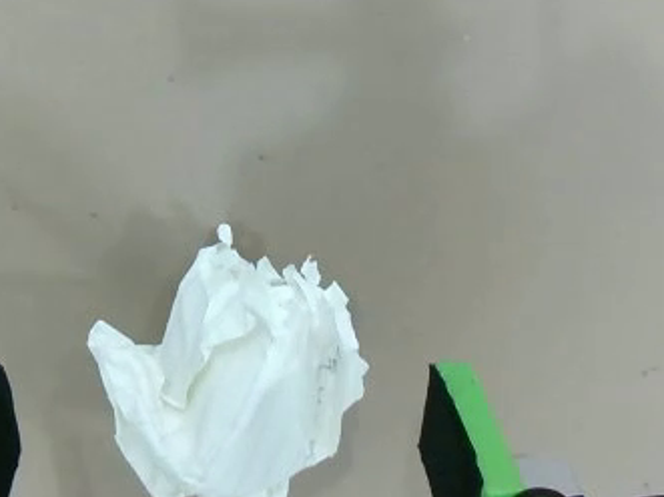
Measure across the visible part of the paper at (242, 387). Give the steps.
Actual size ≈ 4.2 cm
Endpoints: (175, 302), (305, 467)
Size in the image = √((305 - 175)² + (467 - 302)²) = 210 px
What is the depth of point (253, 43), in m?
0.15
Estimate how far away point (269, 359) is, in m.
0.13
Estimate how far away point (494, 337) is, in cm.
16.0
